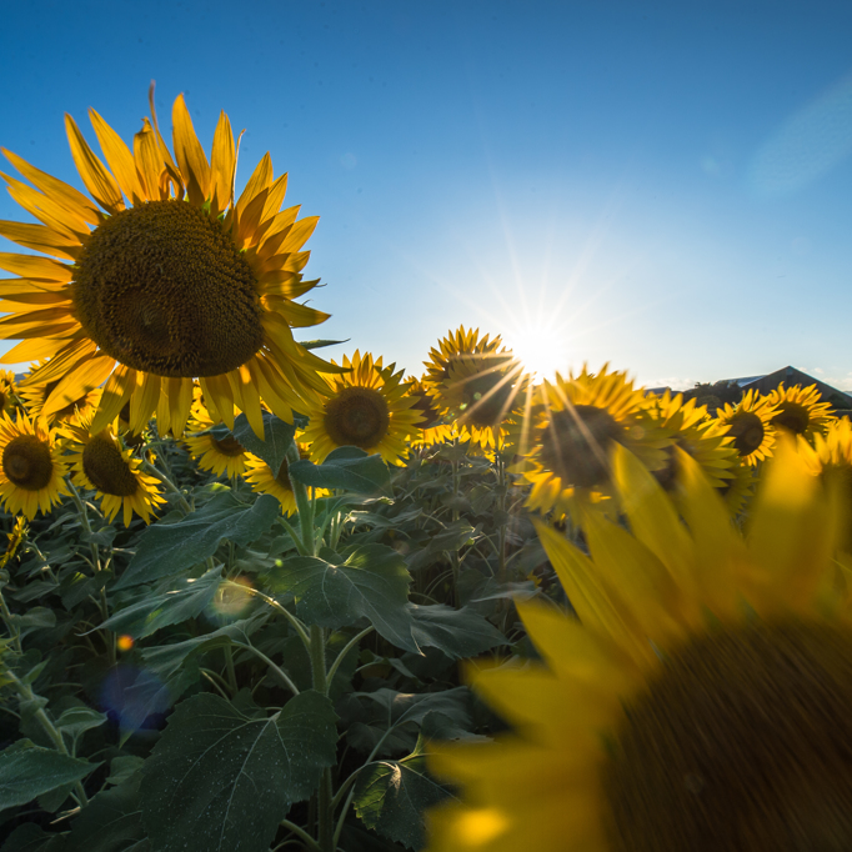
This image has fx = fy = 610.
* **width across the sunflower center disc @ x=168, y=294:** 12.7 centimetres
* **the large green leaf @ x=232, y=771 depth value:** 43.6 centimetres
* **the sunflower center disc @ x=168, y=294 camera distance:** 44.2 centimetres
